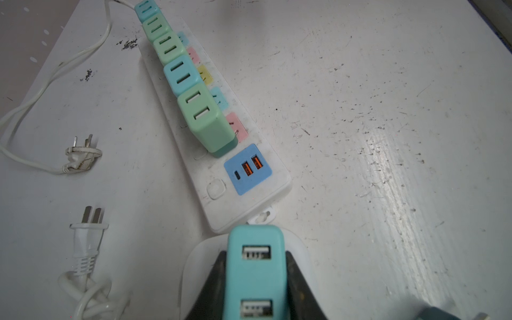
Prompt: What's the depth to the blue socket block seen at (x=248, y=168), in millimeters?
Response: 160 millimeters

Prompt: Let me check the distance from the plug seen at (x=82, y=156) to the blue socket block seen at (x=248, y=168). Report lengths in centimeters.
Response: 21.3 centimeters

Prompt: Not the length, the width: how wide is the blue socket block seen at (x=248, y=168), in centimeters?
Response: 3.4 centimeters

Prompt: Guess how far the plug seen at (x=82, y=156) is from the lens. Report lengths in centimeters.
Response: 22.0 centimeters

